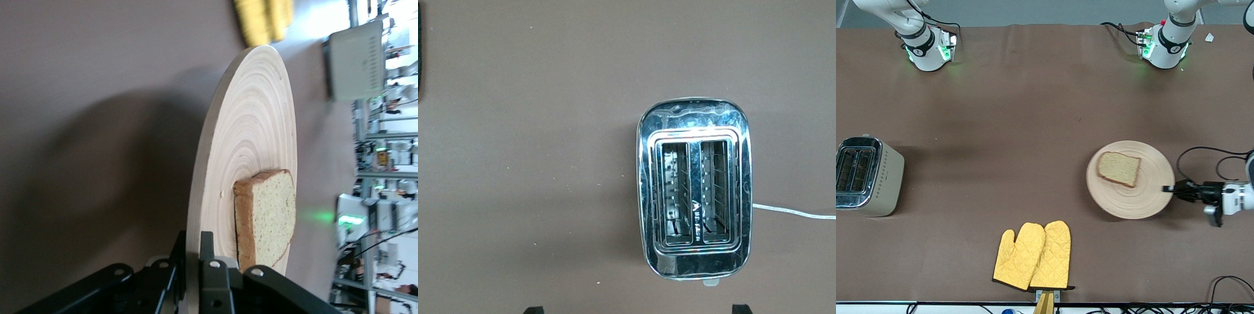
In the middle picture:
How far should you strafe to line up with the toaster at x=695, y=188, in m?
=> Close to 0.061 m right.
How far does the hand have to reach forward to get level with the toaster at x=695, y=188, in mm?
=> Roughly 265 mm ahead of the tips.
